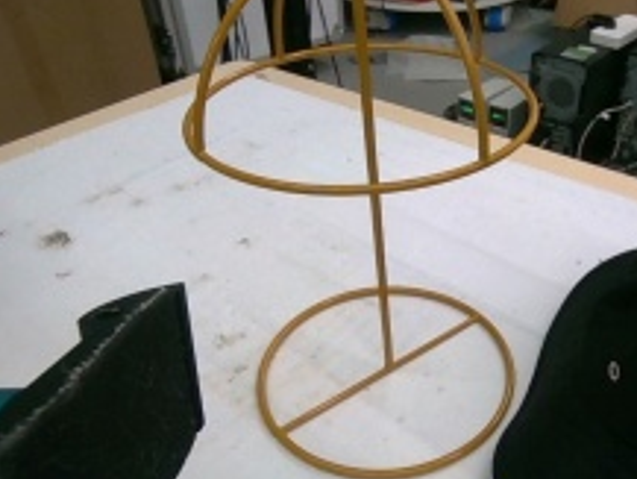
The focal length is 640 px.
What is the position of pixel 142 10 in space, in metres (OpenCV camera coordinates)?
(-0.529, -0.704, 2.116)

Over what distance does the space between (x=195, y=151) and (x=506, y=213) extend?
333mm

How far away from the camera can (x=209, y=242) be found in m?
0.542

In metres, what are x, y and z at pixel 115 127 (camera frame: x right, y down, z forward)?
(-0.215, -0.120, 0.747)

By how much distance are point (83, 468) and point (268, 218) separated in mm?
495

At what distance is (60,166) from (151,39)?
1.634m

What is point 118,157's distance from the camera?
0.687 meters

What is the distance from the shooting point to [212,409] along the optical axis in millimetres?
392

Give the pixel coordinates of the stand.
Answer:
(380,227)

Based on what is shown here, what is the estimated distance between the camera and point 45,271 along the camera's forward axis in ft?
1.749

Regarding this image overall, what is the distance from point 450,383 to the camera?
38.3 centimetres

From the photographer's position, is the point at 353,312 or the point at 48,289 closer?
the point at 353,312

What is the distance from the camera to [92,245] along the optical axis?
21.86 inches

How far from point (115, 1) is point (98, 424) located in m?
2.199

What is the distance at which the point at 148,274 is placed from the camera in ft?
1.684

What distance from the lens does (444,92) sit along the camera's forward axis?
95.42 inches

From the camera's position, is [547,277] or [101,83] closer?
[547,277]

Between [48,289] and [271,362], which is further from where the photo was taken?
[48,289]
